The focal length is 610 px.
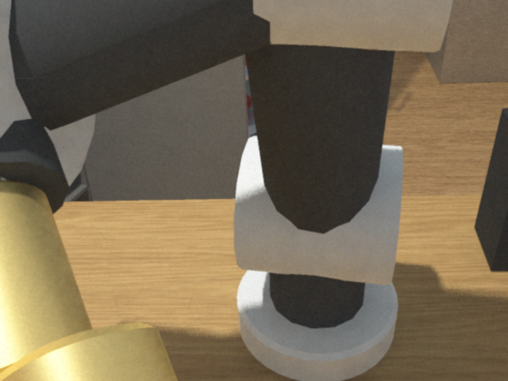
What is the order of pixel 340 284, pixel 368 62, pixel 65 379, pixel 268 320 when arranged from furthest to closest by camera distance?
pixel 268 320, pixel 340 284, pixel 368 62, pixel 65 379

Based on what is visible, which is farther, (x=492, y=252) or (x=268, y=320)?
(x=492, y=252)

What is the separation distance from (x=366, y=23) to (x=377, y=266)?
0.712 feet

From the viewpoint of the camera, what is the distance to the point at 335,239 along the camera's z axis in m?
0.417

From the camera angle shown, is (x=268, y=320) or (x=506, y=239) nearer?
(x=268, y=320)

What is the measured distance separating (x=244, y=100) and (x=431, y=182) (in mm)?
898

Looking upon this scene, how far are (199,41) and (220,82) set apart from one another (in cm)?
93.0

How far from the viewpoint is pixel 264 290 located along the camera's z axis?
1.720 feet

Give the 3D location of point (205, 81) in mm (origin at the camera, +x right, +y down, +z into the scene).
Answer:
(-93, -210, 1178)

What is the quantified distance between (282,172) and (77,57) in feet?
0.525

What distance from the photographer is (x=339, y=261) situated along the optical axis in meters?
0.426

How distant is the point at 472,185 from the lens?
1851 millimetres

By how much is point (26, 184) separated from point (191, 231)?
39.7cm

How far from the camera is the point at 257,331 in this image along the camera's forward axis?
0.489 m

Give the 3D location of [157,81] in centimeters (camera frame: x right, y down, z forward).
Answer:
(-4.2, -4.8, 26.9)

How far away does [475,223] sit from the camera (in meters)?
0.626

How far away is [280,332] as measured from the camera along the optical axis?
48.7 cm

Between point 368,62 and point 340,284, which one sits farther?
point 340,284

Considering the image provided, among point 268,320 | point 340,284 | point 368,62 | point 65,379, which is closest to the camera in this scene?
point 65,379

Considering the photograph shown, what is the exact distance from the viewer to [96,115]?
1.297 metres

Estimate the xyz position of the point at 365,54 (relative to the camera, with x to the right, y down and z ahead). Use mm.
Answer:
(52, -64, 286)

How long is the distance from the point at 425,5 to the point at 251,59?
0.104m

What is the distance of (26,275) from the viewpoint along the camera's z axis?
0.227 metres
